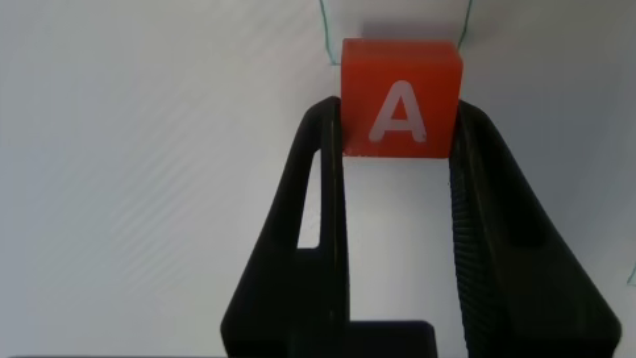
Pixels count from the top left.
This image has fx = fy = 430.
[request] Quick check: width of the block near 399,74 in centimeters? Round it. Tell me briefly.
[reply] roughly 3 centimetres
[request] Tell me how far into the scene the block near 399,74 sits, measured from the camera. (Unit: centimeters) Round it. Tell me briefly.
[reply] I'd say 11 centimetres.
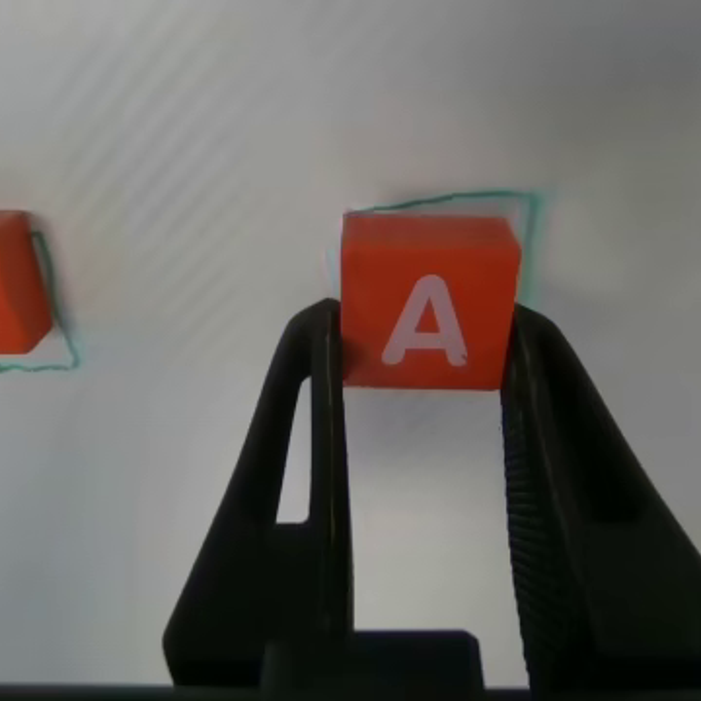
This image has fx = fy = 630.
[request] Tell me how far into the scene the block near 427,265 sits, measured from the camera. (Unit: centimeters) Round it. Tell me briefly.
[reply] I'd say 11 centimetres.
